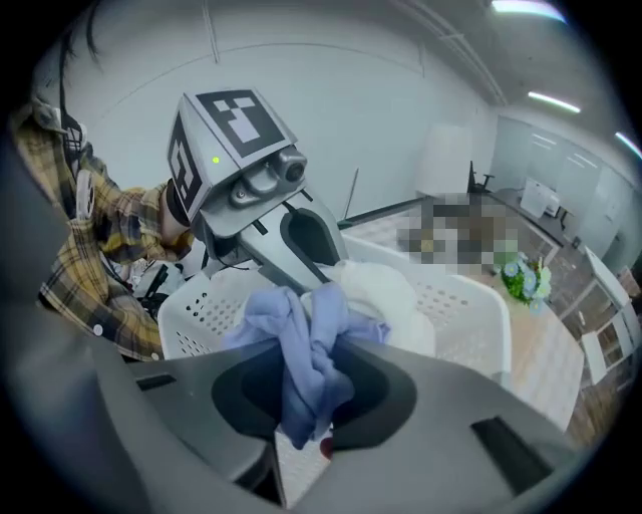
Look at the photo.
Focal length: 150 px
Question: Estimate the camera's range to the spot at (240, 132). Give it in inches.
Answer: Approximately 2.6 inches.

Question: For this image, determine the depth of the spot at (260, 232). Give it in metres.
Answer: About 0.101 metres.

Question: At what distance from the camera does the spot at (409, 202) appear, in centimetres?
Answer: The camera is 224.8 centimetres from the spot at (409, 202).

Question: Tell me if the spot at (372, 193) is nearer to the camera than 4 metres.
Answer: Yep.

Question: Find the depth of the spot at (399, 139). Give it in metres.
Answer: Its depth is about 1.552 metres.

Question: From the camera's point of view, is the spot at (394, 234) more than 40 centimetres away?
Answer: Yep.

